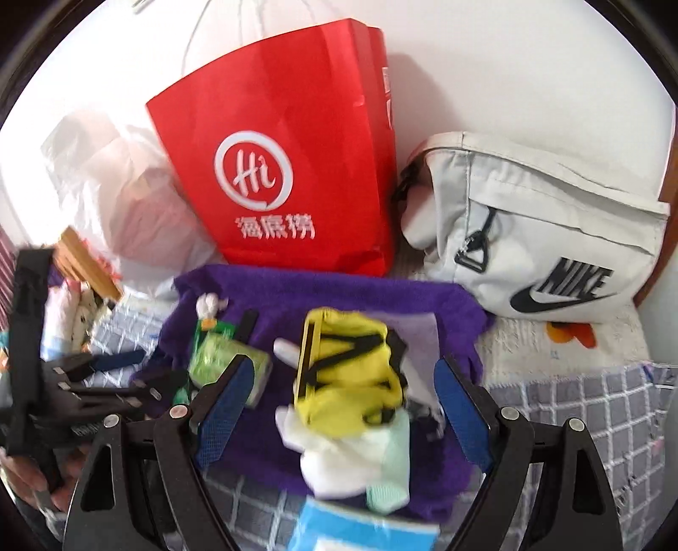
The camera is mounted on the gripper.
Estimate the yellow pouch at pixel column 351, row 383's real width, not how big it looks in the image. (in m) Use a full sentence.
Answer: From the image, the width of the yellow pouch at pixel column 351, row 383 is estimated at 0.076 metres.
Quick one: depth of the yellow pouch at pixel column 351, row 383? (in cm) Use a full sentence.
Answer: The camera is separated from the yellow pouch at pixel column 351, row 383 by 16.2 centimetres.
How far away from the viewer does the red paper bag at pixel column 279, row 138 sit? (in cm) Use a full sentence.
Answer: Measured from the camera, the red paper bag at pixel column 279, row 138 is 18.3 centimetres away.
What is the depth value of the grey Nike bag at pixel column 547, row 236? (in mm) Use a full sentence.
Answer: From the viewpoint of this photo, the grey Nike bag at pixel column 547, row 236 is 173 millimetres away.
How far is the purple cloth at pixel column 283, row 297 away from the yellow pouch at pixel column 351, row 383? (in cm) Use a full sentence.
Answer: The distance from the purple cloth at pixel column 283, row 297 to the yellow pouch at pixel column 351, row 383 is 16.8 centimetres.
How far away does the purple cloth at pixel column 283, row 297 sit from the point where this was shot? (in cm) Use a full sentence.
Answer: The depth of the purple cloth at pixel column 283, row 297 is 30.2 centimetres.
